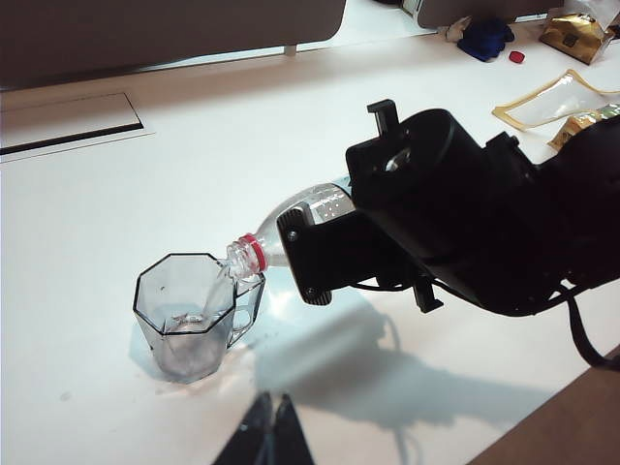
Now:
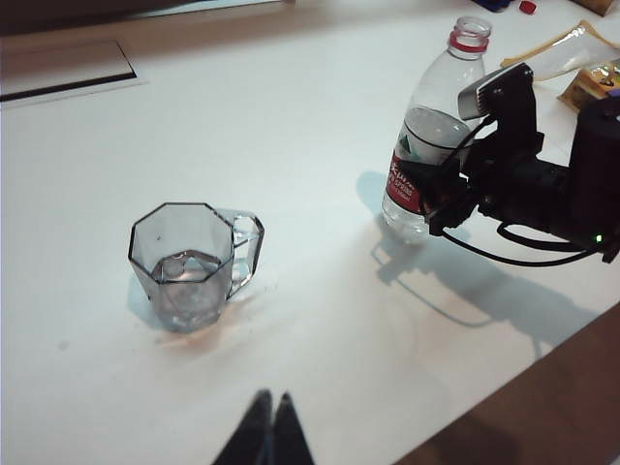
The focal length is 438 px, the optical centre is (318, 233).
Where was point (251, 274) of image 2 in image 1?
[252, 322]
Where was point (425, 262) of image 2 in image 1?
hidden
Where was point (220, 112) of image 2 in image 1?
[223, 161]
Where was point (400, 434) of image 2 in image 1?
out of view
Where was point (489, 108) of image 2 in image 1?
moved
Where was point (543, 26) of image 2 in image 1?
[532, 75]
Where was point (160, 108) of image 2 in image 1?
[165, 158]
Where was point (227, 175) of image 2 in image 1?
[229, 222]
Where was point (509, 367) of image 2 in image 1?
[509, 415]
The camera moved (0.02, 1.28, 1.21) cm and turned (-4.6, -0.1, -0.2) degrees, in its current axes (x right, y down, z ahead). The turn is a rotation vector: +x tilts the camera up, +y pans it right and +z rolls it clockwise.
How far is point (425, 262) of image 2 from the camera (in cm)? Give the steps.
Same point in image 1: hidden, so can't triangulate
Depth ≈ 50.1 cm
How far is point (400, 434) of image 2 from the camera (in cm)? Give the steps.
Same point in image 1: out of view, so can't triangulate
Depth ≈ 38.6 cm
